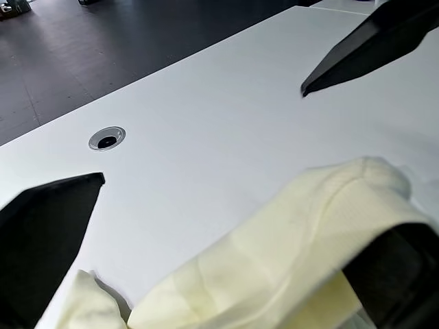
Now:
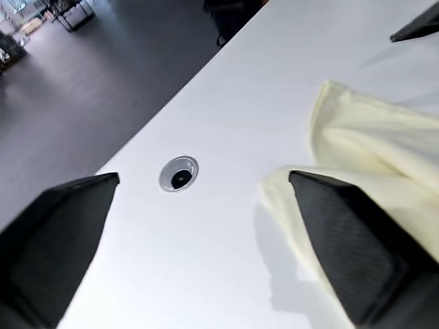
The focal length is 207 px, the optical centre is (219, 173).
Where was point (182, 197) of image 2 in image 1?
[100, 155]
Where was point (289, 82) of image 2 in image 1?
[220, 96]
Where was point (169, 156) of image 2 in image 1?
[106, 124]
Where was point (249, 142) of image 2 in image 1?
[170, 128]
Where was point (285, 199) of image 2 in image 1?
[172, 169]
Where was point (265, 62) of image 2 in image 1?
[213, 78]
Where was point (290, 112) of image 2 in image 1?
[209, 116]
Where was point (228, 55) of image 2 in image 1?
[191, 64]
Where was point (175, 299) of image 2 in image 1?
hidden
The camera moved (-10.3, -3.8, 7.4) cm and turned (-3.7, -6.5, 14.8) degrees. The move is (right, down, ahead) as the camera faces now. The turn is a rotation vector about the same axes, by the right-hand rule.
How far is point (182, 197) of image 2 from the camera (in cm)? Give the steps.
Match in image 1: (100, 155)
Lens distortion: small
Without the rotation = (100, 155) rotated by (3.7, 6.5, -14.8) degrees = (127, 170)
Shift in x = 127 - 182 = -55 px
Pixels from centre = 127 - 219 = -92 px
Depth = (focal length * move right - pixels from centre * move ahead) / shift = (207 * (-10.3) - (-92) * 7.4) / (-55) = (-2132.1 - (-680.8)) / (-55) = -1451.3 / (-55) = 26.4 cm
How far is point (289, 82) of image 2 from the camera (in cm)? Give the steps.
Match in image 1: (220, 96)
Lens distortion: small
Without the rotation = (220, 96) rotated by (3.7, 6.5, -14.8) degrees = (222, 80)
Shift in x = 222 - 289 = -67 px
Pixels from centre = 222 - 219 = 3 px
Depth = (focal length * move right - pixels from centre * move ahead) / shift = (207 * (-10.3) - 3 * 7.4) / (-67) = (-2132.1 - 22.2) / (-67) = -2154.3 / (-67) = 32.2 cm
